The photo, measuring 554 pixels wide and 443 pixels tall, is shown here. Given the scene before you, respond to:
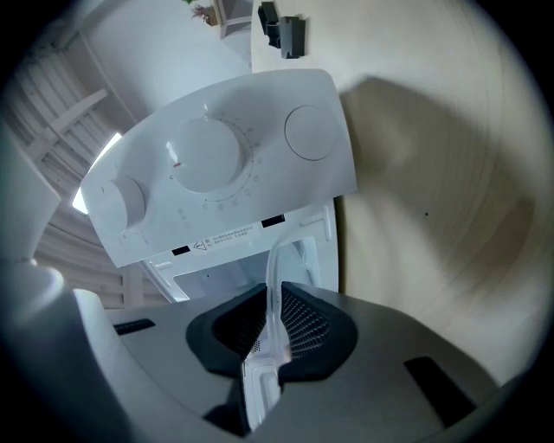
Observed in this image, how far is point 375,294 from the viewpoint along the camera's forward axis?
4.61 inches

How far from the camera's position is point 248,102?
0.201 feet

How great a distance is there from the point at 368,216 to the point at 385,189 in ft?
0.112

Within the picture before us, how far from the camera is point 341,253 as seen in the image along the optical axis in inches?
6.87

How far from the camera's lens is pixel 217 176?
61 millimetres

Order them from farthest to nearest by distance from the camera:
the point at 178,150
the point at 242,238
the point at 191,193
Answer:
the point at 242,238 > the point at 191,193 > the point at 178,150

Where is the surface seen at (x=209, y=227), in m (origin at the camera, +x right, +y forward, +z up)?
(-0.047, 0.086, -0.006)

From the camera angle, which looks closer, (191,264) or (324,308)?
(324,308)

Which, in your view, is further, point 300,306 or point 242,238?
point 242,238

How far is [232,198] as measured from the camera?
8.2 centimetres

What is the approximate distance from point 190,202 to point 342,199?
14.4cm

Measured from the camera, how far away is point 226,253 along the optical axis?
0.416ft

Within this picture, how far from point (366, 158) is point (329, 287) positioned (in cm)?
17.1

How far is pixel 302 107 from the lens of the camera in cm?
6.8

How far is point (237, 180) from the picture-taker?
0.256 feet

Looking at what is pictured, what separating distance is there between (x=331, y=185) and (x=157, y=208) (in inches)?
4.92

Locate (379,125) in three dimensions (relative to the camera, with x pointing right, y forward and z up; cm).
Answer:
(6.9, 6.2, 6.4)

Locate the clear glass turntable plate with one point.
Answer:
(273, 290)
